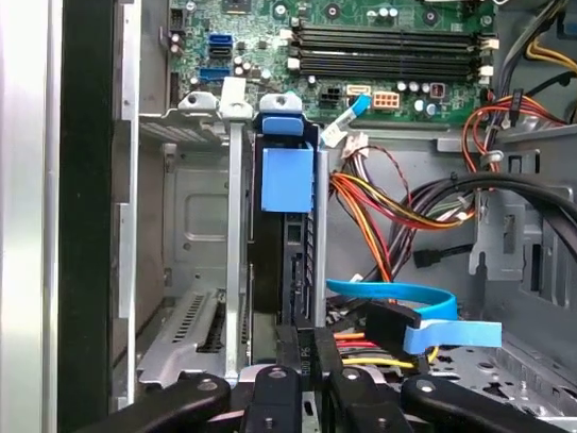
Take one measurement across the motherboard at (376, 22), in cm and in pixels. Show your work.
Physical size ≈ 24.3 cm
Endpoints: (170, 19), (493, 24)
Size in pixels = √((493 - 170)² + (24 - 19)²) = 323 px
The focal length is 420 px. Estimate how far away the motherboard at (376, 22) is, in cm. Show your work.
Distance = focal length · physical size / size in pixels = 420 · 24.3 / 323 = 31.6 cm
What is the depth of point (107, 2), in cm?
15.4
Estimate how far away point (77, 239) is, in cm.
15.5
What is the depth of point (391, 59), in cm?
31.2
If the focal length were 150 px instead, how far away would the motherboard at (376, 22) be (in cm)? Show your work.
Distance = focal length · physical size / size in pixels = 150 · 24.3 / 323 = 11.3 cm
